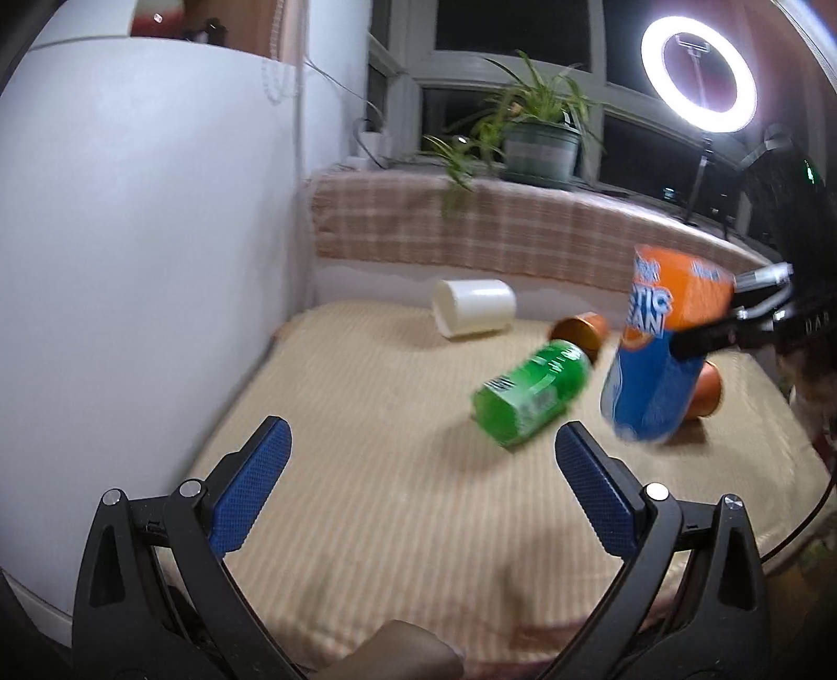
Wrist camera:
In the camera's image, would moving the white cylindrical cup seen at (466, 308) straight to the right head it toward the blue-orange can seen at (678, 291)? Yes
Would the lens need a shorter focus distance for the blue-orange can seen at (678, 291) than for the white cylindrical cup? Yes
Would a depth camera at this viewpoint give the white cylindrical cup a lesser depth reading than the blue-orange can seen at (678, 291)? No
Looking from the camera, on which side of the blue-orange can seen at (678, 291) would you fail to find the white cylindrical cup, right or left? Right
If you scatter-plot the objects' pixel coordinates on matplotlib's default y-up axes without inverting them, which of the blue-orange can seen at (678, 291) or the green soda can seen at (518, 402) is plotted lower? The blue-orange can
